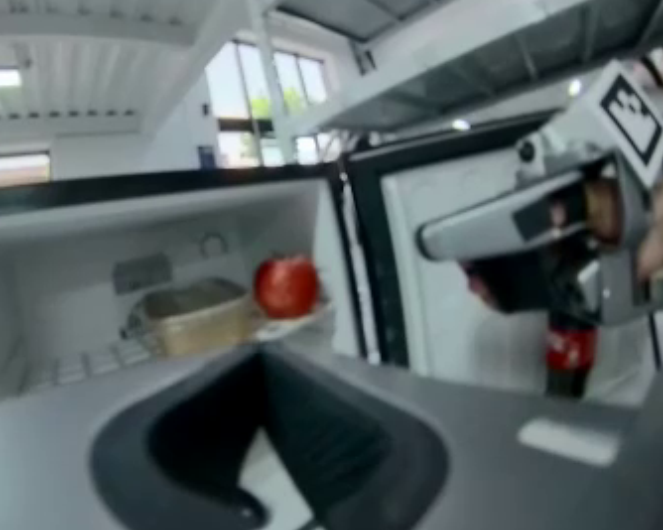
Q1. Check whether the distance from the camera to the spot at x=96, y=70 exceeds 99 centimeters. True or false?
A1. true

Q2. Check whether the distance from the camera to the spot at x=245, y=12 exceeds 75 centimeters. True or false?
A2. true

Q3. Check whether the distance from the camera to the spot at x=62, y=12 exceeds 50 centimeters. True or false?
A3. true

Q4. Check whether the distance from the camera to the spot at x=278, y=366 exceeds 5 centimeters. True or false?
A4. true

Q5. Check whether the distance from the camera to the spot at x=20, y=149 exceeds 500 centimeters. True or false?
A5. false

